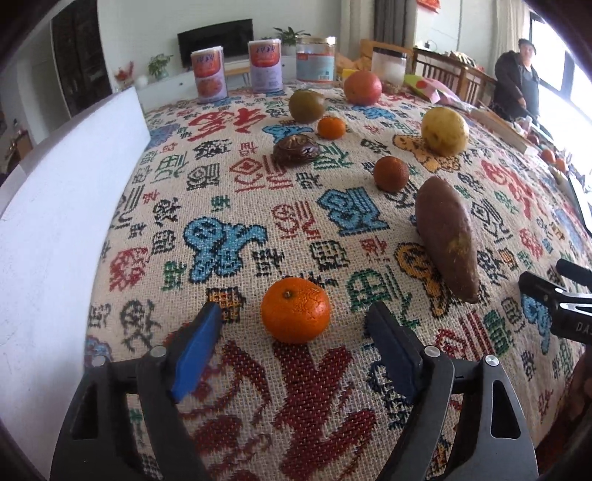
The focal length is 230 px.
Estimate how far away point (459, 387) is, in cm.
5.4
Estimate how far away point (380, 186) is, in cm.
17.8
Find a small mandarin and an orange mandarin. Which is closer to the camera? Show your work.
Small mandarin: at (331, 127), depth ≈ 22.9 cm
Orange mandarin: at (295, 310), depth ≈ 9.6 cm
Depths: 9.6 < 22.9
Answer: orange mandarin
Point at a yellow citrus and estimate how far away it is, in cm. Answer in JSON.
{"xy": [444, 130], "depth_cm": 19.4}
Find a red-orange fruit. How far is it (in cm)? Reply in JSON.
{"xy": [362, 87], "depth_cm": 29.3}
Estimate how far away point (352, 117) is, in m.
0.291
